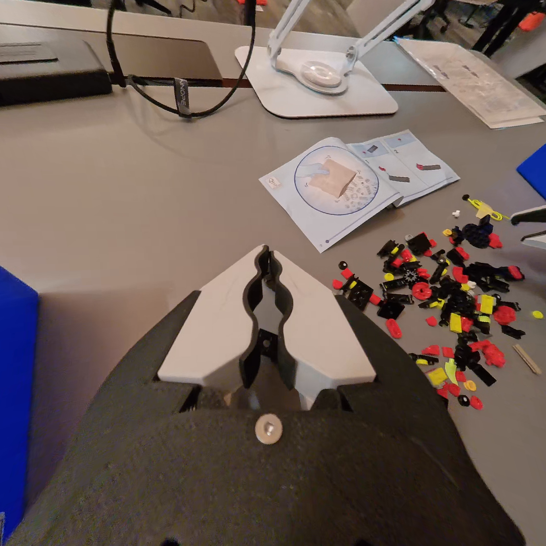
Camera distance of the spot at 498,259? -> Estimated at 0.254 meters.
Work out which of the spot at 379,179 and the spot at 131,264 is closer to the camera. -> Should be the spot at 131,264.
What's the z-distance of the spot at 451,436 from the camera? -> That's 0.053 meters.
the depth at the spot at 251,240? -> It's 0.204 meters away.
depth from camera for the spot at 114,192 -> That's 0.197 meters.
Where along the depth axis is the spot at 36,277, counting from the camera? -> Around 0.156 meters.
